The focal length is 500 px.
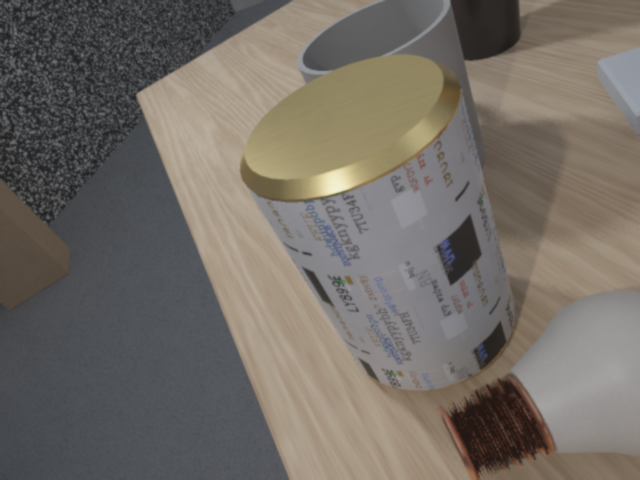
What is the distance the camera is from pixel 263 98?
494 millimetres

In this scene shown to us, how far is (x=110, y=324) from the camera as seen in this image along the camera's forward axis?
1.442m

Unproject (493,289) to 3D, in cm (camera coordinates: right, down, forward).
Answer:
(6.1, 1.8, 17.6)

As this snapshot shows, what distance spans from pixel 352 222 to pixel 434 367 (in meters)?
0.076

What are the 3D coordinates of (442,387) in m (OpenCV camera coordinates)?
(0.047, 0.057, 0.191)

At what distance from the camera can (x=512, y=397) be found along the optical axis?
0.481 feet

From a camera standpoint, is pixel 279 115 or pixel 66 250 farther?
pixel 66 250

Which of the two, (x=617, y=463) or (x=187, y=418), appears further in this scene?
(x=187, y=418)

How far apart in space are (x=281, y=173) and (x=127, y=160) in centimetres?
242.1

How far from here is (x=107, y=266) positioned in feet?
5.568

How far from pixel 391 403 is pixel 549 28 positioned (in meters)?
0.311

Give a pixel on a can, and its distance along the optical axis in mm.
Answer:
(388, 218), 137 mm

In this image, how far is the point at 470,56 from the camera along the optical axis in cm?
37.6

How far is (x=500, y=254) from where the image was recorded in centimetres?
18.2

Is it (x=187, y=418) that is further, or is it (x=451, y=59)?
(x=187, y=418)

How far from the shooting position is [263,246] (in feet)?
1.028

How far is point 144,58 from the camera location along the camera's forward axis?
280.1 cm

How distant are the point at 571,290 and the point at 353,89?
12.3 cm
